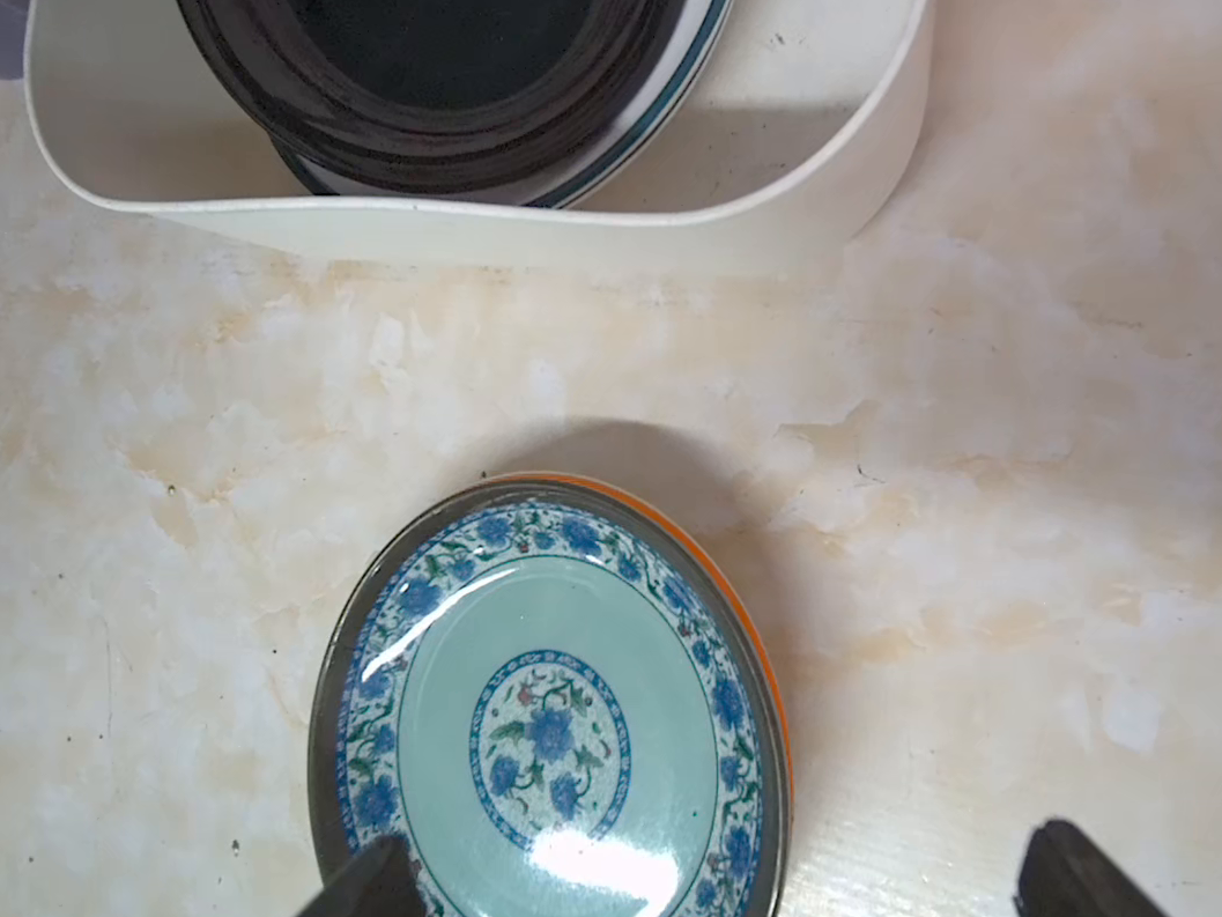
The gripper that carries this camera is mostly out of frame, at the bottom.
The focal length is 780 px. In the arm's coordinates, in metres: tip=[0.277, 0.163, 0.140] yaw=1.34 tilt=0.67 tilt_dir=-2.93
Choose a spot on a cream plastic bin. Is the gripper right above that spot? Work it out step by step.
Cream plastic bin: pixel (694, 221)
Going straight down, the gripper lands at: (867, 683)
Gap right in the picture ≈ -0.020 m
Gap up in the picture ≈ 0.097 m
Picture right, in the arm's axes = (cos(yaw), sin(yaw)) = (cos(1.34), sin(1.34)) = (0.229, 0.973)
Picture up, in the arm's axes = (-sin(yaw), cos(yaw)) = (-0.973, 0.229)
Move = gap right · picture right + gap up · picture up = -0.020 · (0.229, 0.973) + 0.097 · (-0.973, 0.229) = (-0.099, 0.003) m
Target = tip + move = (0.277, 0.163) + (-0.099, 0.003) = (0.178, 0.166) m
Distance to move = √((-0.099)² + 0.003²) = 0.099 m
Lined up (within 0.02 m)? 0.099 ≥ 0.02, so no
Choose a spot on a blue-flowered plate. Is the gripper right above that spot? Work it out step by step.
Blue-flowered plate: pixel (547, 723)
Going straight down, the gripper lands at: (867, 683)
Gap right in the picture ≈ -0.093 m
Gap up in the picture ≈ -0.013 m
Picture right, in the arm's axes = (cos(yaw), sin(yaw)) = (cos(1.34), sin(1.34)) = (0.229, 0.973)
Picture up, in the arm's axes = (-sin(yaw), cos(yaw)) = (-0.973, 0.229)
Move = gap right · picture right + gap up · picture up = -0.093 · (0.229, 0.973) + (-0.013) · (-0.973, 0.229) = (-0.009, -0.093) m
Target = tip + move = (0.277, 0.163) + (-0.009, -0.093) = (0.268, 0.070) m
Distance to move = √((-0.009)² + (-0.093)²) = 0.093 m
Lined up (within 0.02 m)? 0.093 ≥ 0.02, so no
